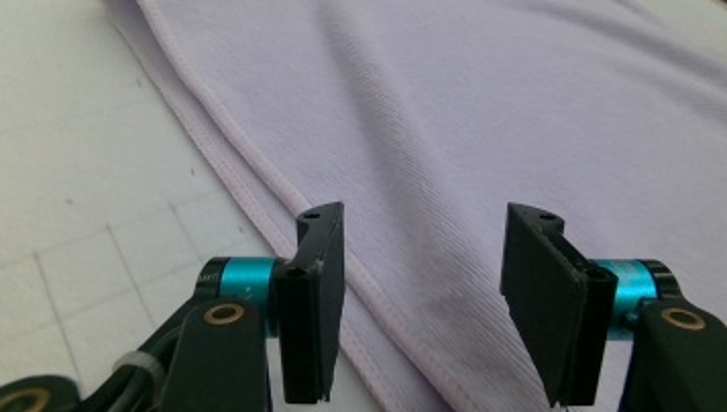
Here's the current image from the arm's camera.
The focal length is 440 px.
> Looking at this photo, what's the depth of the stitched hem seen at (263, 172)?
7 inches.
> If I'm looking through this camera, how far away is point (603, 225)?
7 inches.
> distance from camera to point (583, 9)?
13 inches.
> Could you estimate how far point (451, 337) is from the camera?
5 inches.
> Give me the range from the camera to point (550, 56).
11 inches.
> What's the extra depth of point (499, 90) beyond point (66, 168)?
3 inches.
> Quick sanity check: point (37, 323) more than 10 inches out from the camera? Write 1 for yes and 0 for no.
0
